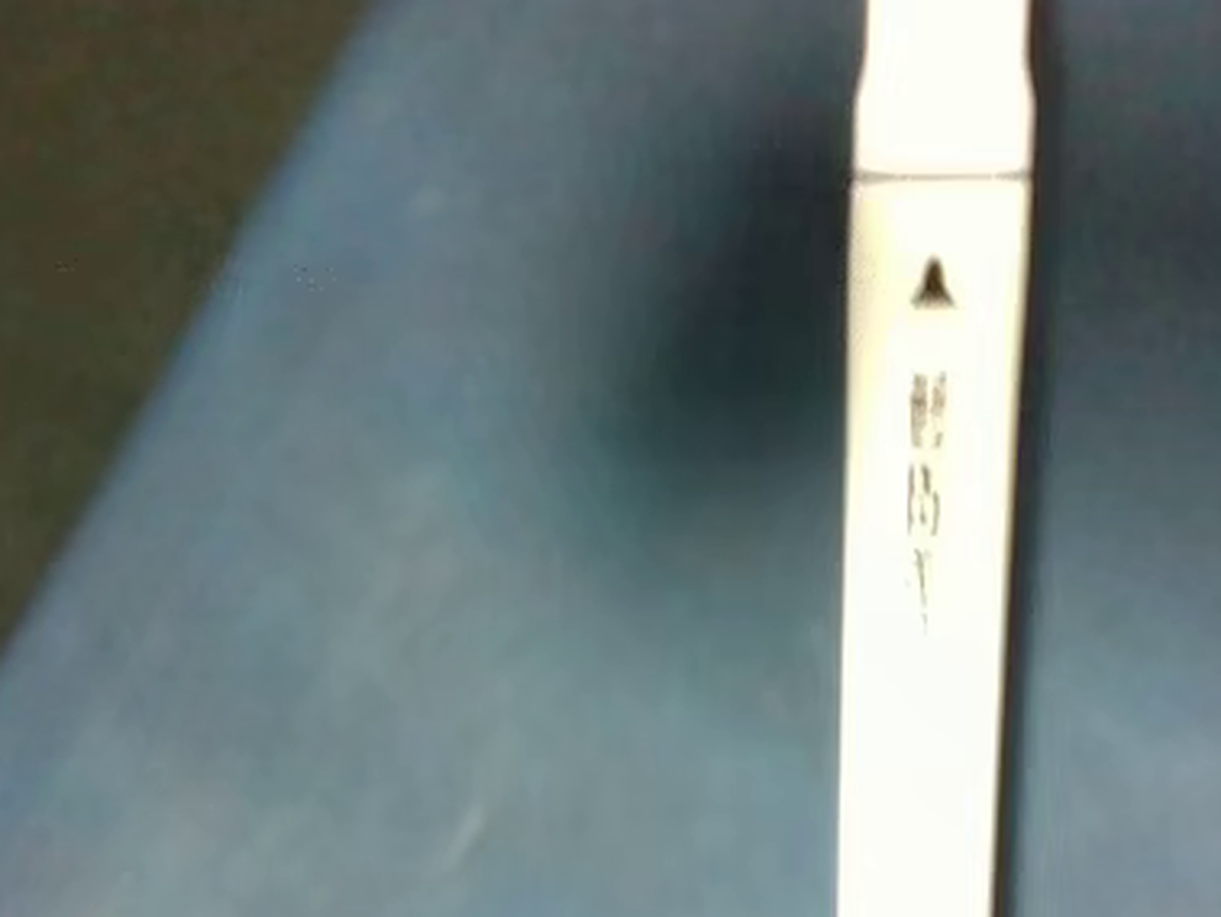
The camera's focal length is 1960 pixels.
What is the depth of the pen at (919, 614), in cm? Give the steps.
True size ≈ 1.5 cm
Edge pixels: (840, 611), (1008, 618)
Size in pixels = sqrt((1008 - 840)^2 + (618 - 611)^2) = 168 px
Distance from the camera = focal length * true size / size in pixels = 1960 * 1.5 / 168 = 17.5 cm
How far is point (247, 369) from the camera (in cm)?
20.1
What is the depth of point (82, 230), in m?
0.20
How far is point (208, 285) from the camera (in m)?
0.20
